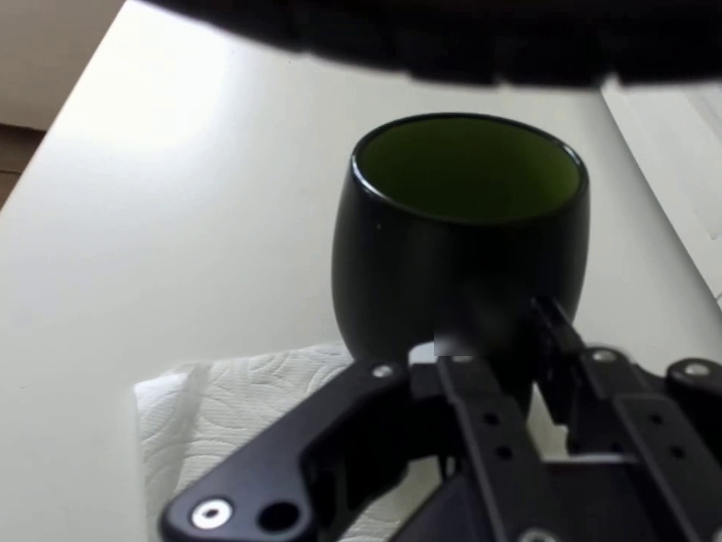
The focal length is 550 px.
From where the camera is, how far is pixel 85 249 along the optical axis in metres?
0.28

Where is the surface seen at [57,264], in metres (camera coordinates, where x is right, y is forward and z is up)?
(-0.144, 0.273, 0.003)

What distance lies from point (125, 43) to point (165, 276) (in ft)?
0.70

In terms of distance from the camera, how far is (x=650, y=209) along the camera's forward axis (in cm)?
40.0

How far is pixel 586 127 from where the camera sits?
1.513 ft

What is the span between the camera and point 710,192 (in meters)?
0.33

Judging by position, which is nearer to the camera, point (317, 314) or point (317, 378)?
point (317, 378)

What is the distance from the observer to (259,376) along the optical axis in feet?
0.84

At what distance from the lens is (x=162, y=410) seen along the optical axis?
237mm

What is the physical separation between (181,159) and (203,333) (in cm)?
12.5

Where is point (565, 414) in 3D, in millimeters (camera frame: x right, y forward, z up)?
(51, 134, -36)

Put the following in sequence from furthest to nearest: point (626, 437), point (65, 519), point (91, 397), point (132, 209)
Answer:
1. point (132, 209)
2. point (91, 397)
3. point (65, 519)
4. point (626, 437)

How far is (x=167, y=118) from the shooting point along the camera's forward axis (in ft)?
1.18

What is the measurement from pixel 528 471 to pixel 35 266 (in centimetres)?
26.1

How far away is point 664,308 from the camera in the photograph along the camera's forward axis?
336mm

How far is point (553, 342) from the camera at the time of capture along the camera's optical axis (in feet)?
0.46

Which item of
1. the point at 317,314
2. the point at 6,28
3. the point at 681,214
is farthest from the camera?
the point at 6,28

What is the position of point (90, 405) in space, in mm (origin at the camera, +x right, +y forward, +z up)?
(-110, 233, -55)

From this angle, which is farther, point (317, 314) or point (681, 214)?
point (681, 214)

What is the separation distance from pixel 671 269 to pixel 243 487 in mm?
359

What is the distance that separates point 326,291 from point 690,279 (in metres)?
0.25

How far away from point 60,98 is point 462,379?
136.0cm

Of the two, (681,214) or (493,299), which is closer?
(493,299)
